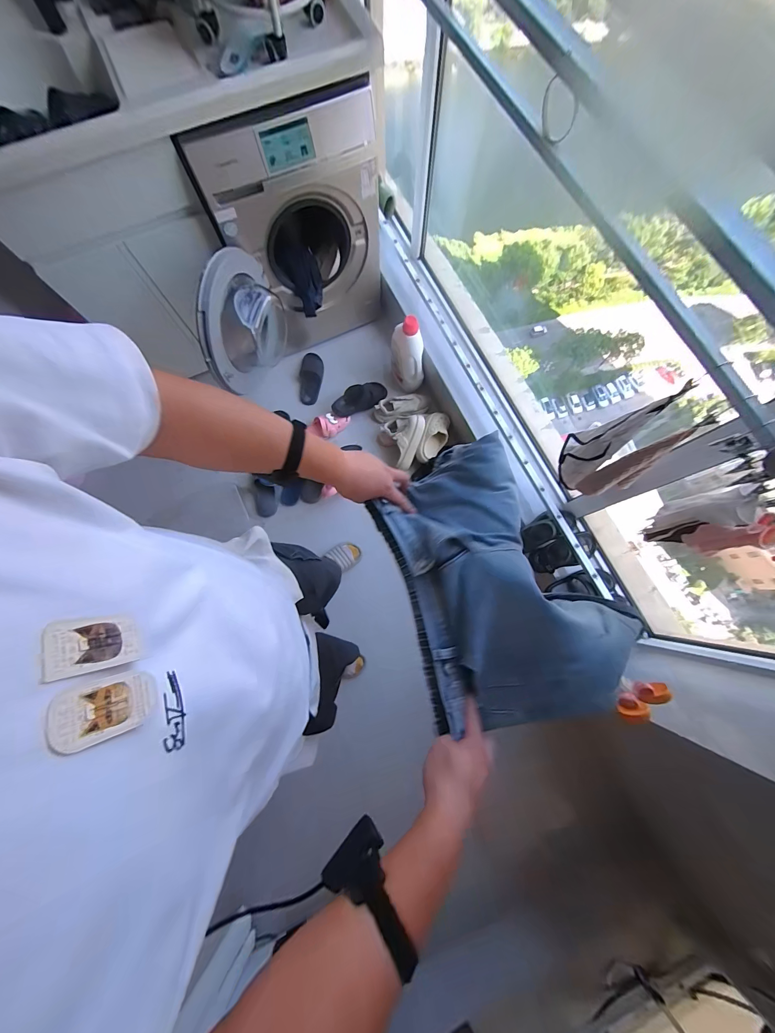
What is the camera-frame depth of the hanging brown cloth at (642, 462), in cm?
85.1
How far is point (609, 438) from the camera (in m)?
0.87
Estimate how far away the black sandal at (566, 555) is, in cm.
129.1
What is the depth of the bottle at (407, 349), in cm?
156.7
